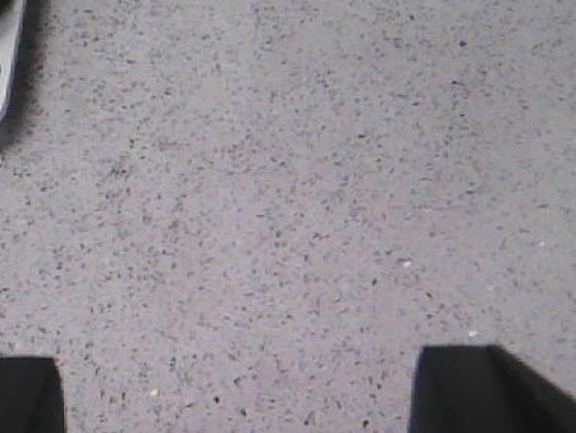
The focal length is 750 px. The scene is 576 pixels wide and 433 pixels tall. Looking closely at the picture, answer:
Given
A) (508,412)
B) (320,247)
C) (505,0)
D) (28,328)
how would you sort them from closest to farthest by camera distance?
1. (508,412)
2. (28,328)
3. (320,247)
4. (505,0)

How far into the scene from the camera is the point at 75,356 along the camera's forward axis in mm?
269

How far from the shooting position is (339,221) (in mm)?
306

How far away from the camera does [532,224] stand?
0.311 m

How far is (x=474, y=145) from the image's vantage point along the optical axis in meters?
0.330

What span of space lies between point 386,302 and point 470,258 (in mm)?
39

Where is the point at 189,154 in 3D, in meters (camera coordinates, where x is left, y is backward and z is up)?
(0.042, -0.318, 0.026)

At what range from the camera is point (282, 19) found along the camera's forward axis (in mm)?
361

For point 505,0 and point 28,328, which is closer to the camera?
point 28,328

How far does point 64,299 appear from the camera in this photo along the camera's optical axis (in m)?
0.280

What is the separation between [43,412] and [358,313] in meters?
0.201

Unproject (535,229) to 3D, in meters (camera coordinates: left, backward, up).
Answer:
(-0.098, -0.310, -0.005)

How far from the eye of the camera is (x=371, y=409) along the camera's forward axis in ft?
0.879

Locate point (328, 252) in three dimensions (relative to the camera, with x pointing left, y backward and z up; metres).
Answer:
(-0.016, -0.299, -0.014)

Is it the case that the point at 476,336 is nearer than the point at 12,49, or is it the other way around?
the point at 476,336

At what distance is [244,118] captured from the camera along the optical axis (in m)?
0.330

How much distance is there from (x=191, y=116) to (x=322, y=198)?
2.75 inches

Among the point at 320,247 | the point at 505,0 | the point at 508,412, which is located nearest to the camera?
the point at 508,412

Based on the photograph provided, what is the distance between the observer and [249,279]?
0.290 m

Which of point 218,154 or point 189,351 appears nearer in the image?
point 189,351

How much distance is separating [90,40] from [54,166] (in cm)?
7.2

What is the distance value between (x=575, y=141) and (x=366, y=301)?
121mm

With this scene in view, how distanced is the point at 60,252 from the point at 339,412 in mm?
122
